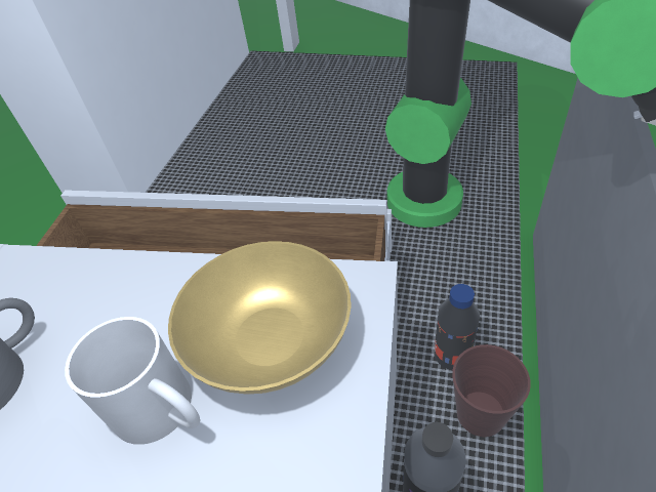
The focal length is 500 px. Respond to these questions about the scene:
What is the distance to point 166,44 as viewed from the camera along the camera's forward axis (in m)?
1.454

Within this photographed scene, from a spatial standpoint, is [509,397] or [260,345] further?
[509,397]

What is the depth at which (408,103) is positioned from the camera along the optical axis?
2.493ft

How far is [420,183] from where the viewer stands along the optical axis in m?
0.874

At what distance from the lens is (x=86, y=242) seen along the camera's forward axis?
772 mm

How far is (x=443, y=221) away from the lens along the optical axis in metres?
0.902

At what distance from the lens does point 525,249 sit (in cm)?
168.6

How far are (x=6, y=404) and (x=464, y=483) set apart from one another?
50.2cm

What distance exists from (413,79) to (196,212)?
0.372 metres

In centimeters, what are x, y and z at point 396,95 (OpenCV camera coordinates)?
(16.9, -37.1, 123.4)

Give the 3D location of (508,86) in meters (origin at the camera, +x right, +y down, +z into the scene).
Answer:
(0.446, -0.393, 1.218)

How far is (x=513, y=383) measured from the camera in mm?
625

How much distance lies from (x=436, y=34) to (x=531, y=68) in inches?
83.85

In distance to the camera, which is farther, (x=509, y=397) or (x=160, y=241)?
(x=160, y=241)

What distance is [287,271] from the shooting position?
53.5cm

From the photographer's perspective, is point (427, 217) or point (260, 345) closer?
point (260, 345)

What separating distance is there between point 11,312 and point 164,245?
23.3 cm
